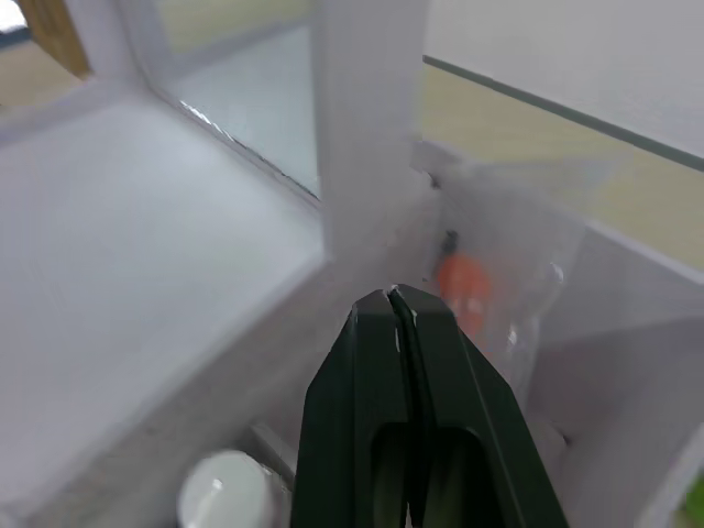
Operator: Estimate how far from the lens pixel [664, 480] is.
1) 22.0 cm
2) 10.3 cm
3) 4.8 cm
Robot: 2)
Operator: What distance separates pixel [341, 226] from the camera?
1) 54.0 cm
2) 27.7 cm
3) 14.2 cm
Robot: 3)
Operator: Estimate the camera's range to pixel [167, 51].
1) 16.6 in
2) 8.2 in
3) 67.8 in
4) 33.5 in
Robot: 2)
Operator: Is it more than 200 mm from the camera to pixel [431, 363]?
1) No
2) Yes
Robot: 1)
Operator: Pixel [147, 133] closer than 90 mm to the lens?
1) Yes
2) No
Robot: 2)
